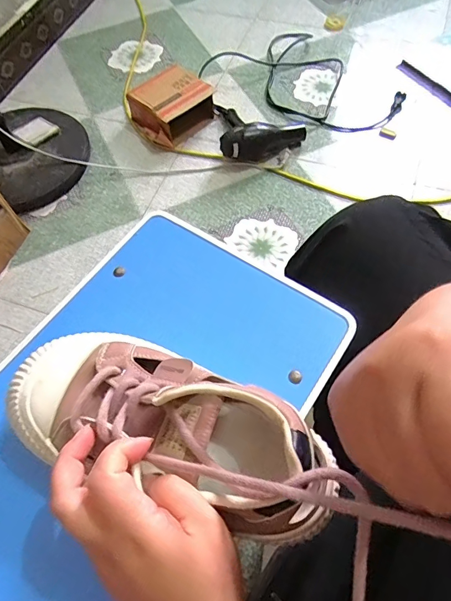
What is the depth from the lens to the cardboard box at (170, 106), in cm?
111.7
